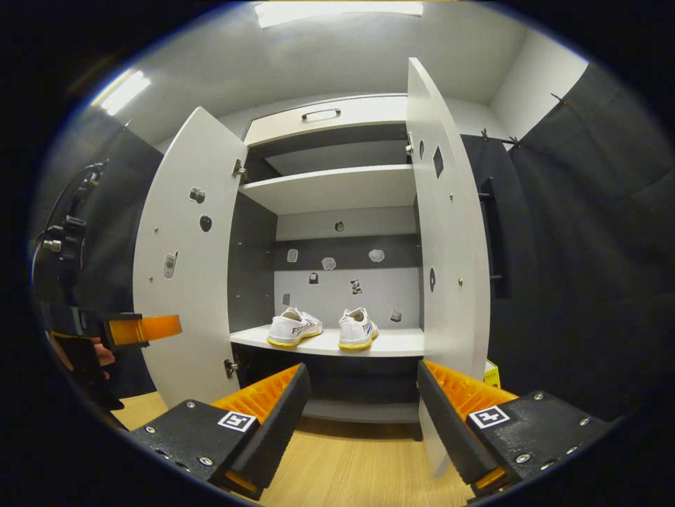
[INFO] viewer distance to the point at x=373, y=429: 43.8 cm
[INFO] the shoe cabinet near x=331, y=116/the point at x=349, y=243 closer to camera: the shoe cabinet near x=331, y=116
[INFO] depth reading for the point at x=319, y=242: 82.1 cm
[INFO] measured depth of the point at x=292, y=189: 61.5 cm
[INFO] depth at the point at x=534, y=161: 67.8 cm
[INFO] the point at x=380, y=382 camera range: 58.2 cm
